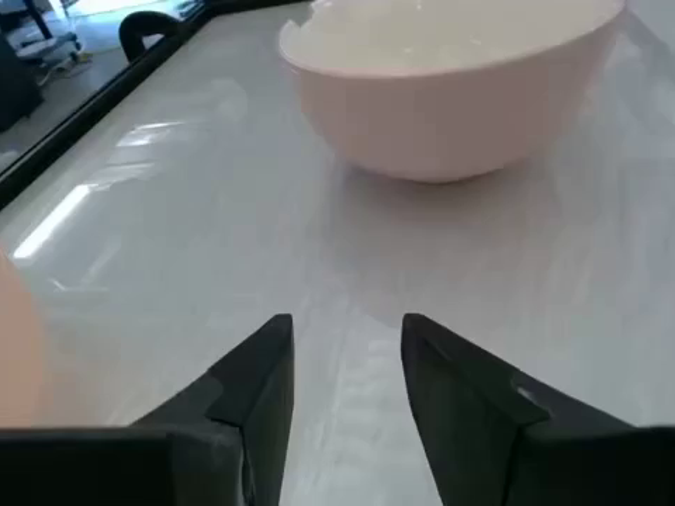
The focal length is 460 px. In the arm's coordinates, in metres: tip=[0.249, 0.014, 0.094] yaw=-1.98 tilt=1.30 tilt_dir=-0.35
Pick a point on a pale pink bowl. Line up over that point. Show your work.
Pale pink bowl: pixel (456, 85)
Where the gripper would land: (380, 498)
Error right in the picture ≈ 0.061 m
Error up in the picture ≈ 0.129 m
Picture right, in the arm's axes = (cos(yaw), sin(yaw)) = (cos(-1.98), sin(-1.98)) = (-0.398, -0.917)
Picture up, in the arm's axes = (-sin(yaw), cos(yaw)) = (0.917, -0.398)
Move = error right × picture right + error up × picture up = 0.061 × (-0.398, -0.917) + 0.129 × (0.917, -0.398) = (0.094, -0.107) m
New position = tip + move = (0.249, 0.014) + (0.094, -0.107) = (0.343, -0.093) m
Length of the move = √(0.094² + (-0.107)²) = 0.142 m
Already lined up (within 0.02 m)? 0.142 ≥ 0.02, so no
